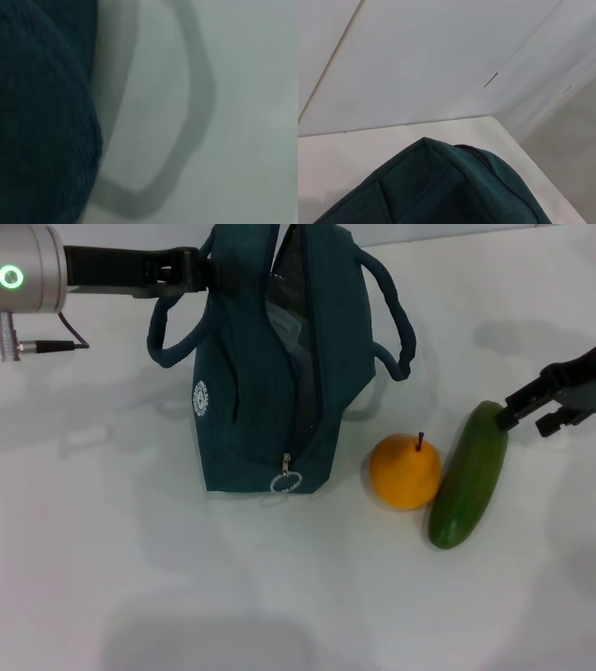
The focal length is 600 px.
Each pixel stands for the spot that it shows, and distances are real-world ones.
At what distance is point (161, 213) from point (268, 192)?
0.187ft

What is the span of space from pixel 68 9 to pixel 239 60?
85 millimetres

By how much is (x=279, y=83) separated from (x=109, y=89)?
97 mm

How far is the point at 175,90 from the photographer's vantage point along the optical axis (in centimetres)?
29.8

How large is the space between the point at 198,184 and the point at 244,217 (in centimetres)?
2.9

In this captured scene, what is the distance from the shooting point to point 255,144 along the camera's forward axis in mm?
267

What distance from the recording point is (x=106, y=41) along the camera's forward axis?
33.1 centimetres

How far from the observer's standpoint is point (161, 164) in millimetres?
294

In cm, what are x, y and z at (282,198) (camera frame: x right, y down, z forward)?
(5.7, 3.7, 25.3)

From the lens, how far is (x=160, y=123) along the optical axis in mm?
300

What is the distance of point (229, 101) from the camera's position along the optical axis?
0.279m

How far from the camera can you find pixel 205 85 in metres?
0.289

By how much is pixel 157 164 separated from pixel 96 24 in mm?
82

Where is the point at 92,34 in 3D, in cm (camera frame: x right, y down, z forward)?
(-2.8, -3.9, 31.8)

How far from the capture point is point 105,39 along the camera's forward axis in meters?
0.332

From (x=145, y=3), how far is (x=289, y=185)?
0.414 feet

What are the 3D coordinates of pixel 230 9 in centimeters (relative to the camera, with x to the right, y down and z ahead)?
(3.9, -4.9, 28.8)

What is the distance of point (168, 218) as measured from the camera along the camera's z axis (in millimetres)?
286
